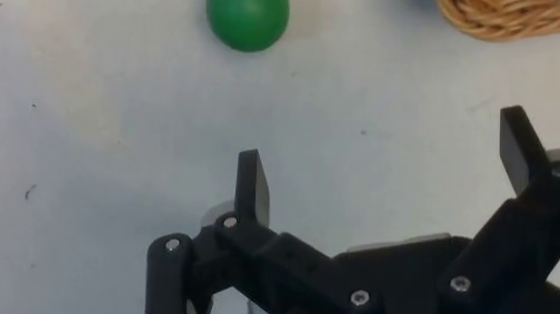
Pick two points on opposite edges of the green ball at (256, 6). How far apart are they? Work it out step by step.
Physical size ≈ 4.3 cm
Edges: (206, 6), (289, 6)
Size in the image = 289 - 206 = 83 px
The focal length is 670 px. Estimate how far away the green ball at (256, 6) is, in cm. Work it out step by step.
Distance from the camera = focal length * physical size / size in the image = 670 * 4.3 / 83 = 34.7 cm
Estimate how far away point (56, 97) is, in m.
0.407
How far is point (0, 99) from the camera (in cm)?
40.8
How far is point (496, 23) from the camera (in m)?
0.316
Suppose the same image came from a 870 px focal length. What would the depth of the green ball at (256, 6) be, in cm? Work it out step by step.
Distance from the camera = focal length * physical size / size in the image = 870 * 4.3 / 83 = 45.1 cm
